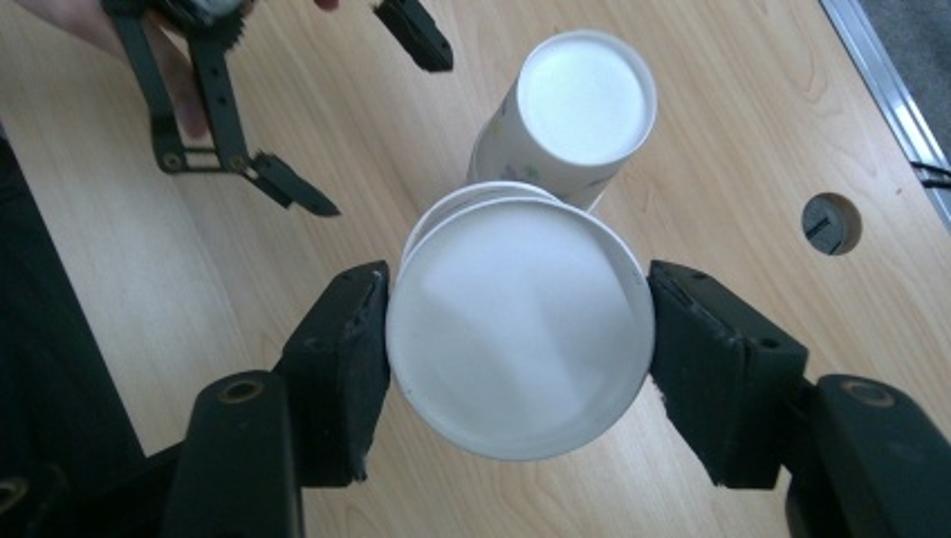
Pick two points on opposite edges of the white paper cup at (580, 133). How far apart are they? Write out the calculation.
Real size ≈ 4.9 cm
Edges: (513, 90), (624, 161)
Size in the image = sqrt((624 - 513)^2 + (161 - 90)^2) = 132 px
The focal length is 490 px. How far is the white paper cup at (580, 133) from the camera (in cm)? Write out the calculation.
Depth = focal length * real size / size in the image = 490 * 4.9 / 132 = 18.2 cm
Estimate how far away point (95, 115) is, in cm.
34.0
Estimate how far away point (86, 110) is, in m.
0.340
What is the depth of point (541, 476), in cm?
33.6
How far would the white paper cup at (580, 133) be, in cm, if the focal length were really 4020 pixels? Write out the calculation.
Depth = focal length * real size / size in the image = 4020 * 4.9 / 132 = 149.2 cm
